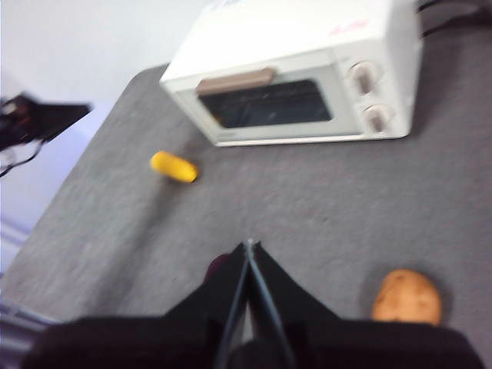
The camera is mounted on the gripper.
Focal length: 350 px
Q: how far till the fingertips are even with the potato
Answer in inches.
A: 7 inches
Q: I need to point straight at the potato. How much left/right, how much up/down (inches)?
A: right: 6 inches, then down: 7 inches
